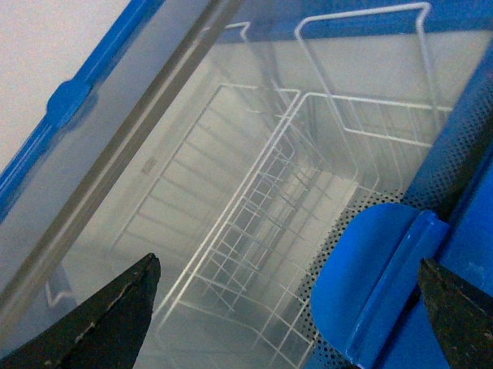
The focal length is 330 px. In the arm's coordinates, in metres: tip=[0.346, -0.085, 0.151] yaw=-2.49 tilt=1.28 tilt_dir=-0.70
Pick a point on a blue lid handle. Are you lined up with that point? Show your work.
Blue lid handle: pixel (382, 283)
Spot straight below the gripper: (356, 319)
Gap right in the image ≈ 0.014 m
Gap up in the image ≈ 0.013 m
Image right, in the arm's axes = (cos(yaw), sin(yaw)) = (cos(-2.49), sin(-2.49)) = (-0.795, -0.606)
Image up, in the arm's axes = (-sin(yaw), cos(yaw)) = (0.606, -0.795)
Move = gap right × image right + gap up × image up = 0.014 × (-0.795, -0.606) + 0.013 × (0.606, -0.795) = (-0.003, -0.019) m
Goal = tip + move = (0.346, -0.085) + (-0.003, -0.019) = (0.343, -0.104) m
Distance to move = √((-0.003)² + (-0.019)²) = 0.019 m
Lined up (within 0.02 m)? 0.019 < 0.02, so yes
